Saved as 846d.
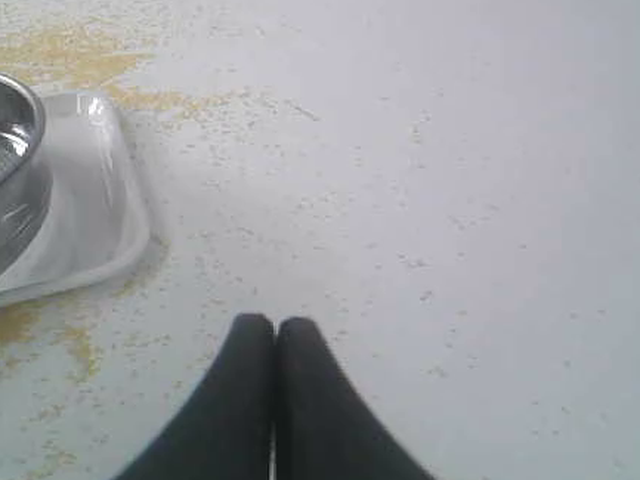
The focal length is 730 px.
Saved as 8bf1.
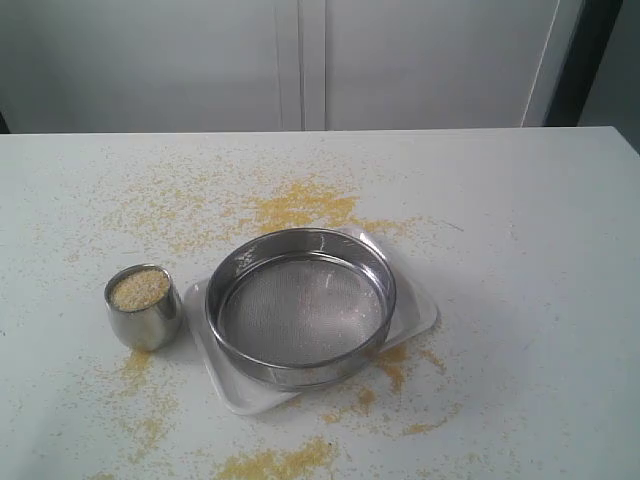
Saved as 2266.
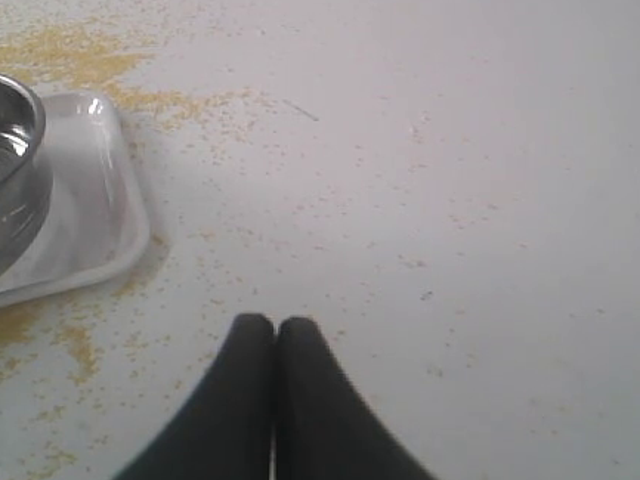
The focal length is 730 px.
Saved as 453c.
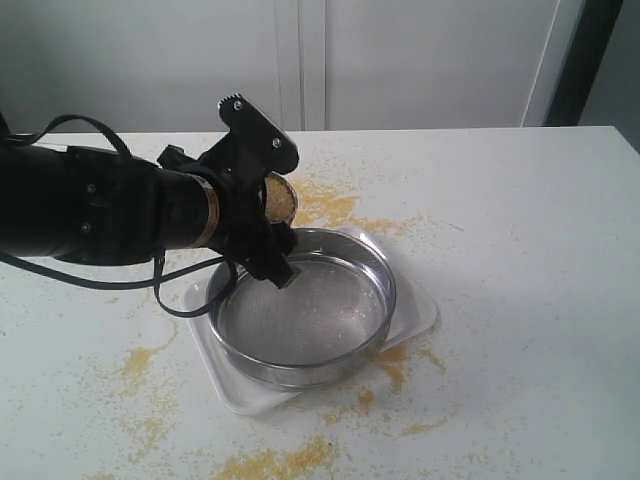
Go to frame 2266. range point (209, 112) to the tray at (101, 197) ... 4.3 inches.
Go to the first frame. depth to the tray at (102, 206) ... 16.0 inches.
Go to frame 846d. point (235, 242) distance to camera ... 15.2 inches.
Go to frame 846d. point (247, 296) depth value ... 14.1 inches.
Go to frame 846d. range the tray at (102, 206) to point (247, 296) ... 4.4 inches.
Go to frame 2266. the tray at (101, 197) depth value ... 16.3 inches.
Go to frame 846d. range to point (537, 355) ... 13.1 inches.
